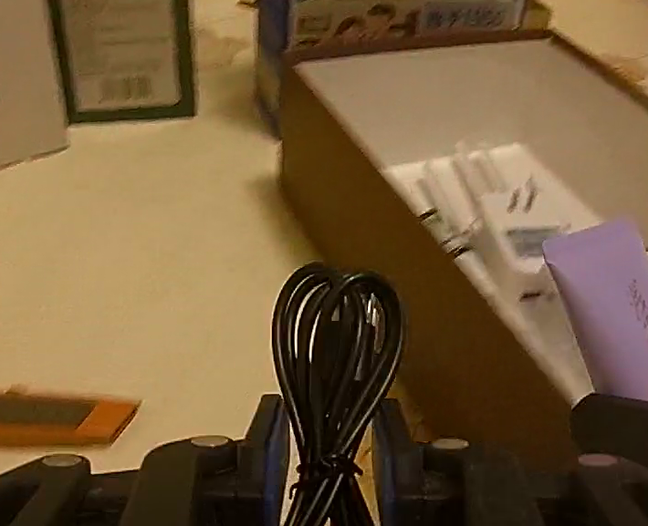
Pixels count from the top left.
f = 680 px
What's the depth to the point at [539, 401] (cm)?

25.8 cm

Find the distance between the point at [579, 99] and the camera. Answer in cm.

51.8 cm

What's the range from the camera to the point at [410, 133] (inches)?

21.3 in

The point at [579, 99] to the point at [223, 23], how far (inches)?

17.0 in

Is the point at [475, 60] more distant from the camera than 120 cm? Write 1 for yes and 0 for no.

0

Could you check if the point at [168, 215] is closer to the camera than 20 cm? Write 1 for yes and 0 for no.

0

